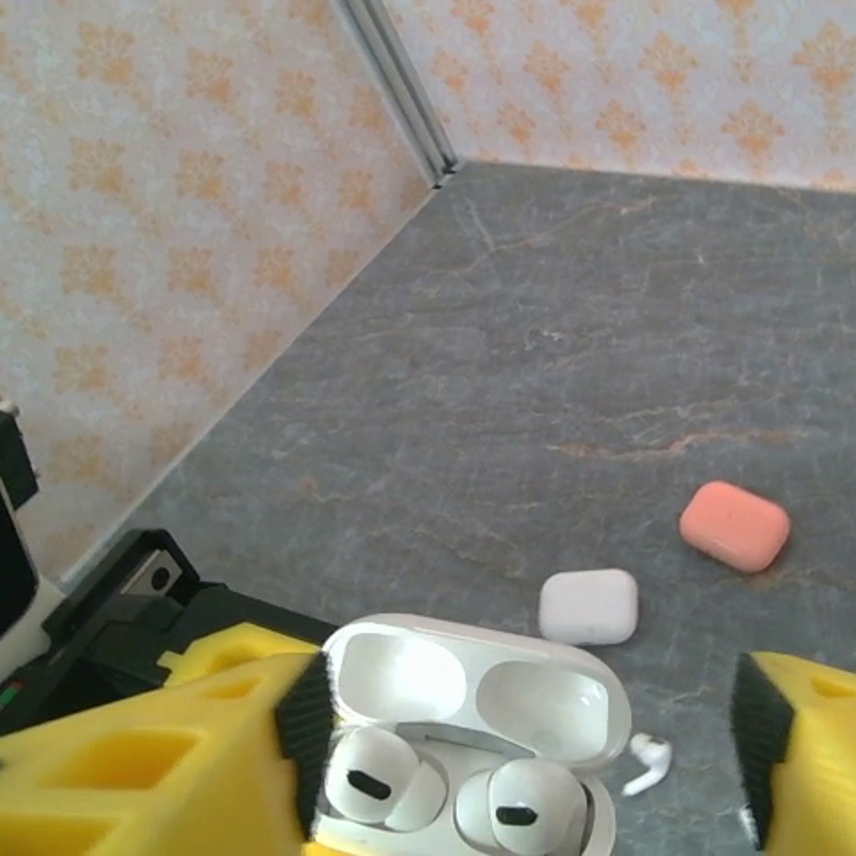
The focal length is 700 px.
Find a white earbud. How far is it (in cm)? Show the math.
Position in the image: (651, 749)
Endpoints: (645, 791), (652, 736)
Size in the image = √((652 − 645)² + (791 − 736)²) = 55 px
Actual size ≈ 2.7 cm
Distance from the camera = focal length × actual size ÷ size in the image = 700 × 2.7 ÷ 55 = 34.4 cm
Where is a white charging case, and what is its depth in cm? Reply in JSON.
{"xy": [477, 696], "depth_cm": 12.9}
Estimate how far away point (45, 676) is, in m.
0.15
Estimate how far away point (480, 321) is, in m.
0.64
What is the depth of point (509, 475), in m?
0.52
